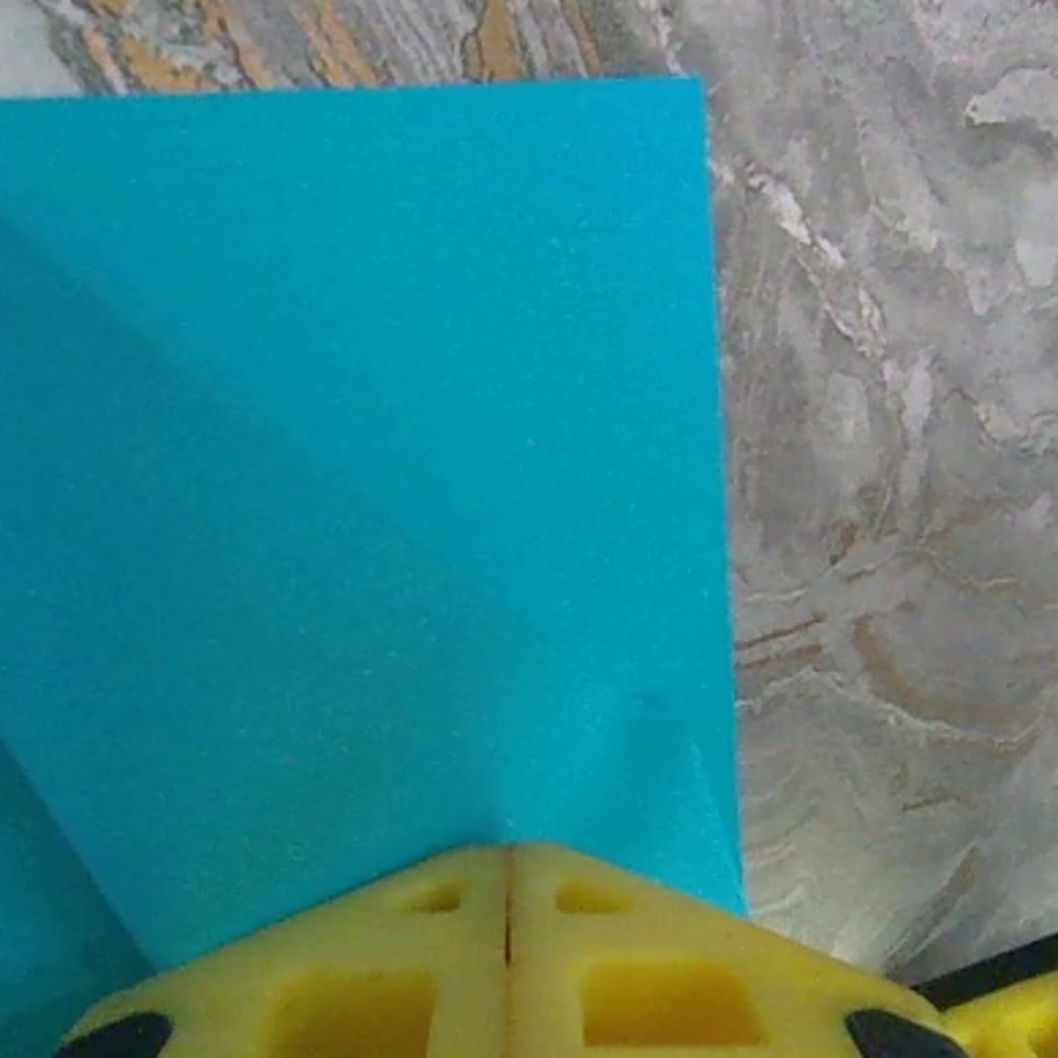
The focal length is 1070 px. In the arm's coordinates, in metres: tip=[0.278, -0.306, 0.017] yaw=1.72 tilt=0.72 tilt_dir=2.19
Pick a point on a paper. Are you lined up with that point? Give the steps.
Paper: pixel (161, 518)
Where the gripper would land, going straight down: (489, 898)
Gap right in the picture ~ -0.029 m
Gap up in the picture ~ 0.038 m
Picture right, in the arm's axes = (cos(yaw), sin(yaw)) = (cos(1.72), sin(1.72)) = (-0.149, 0.989)
Picture up, in the arm's axes = (-sin(yaw), cos(yaw)) = (-0.989, -0.149)
Move = gap right * picture right + gap up * picture up = -0.029 * (-0.149, 0.989) + 0.038 * (-0.989, -0.149) = (-0.033, -0.034) m
Goal = tip + move = (0.278, -0.306) + (-0.033, -0.034) = (0.245, -0.340) m
Length of the move = sqrt((-0.033)**2 + (-0.034)**2) = 0.047 m
Lined up (within 0.02 m)? 0.047 >= 0.02, so no
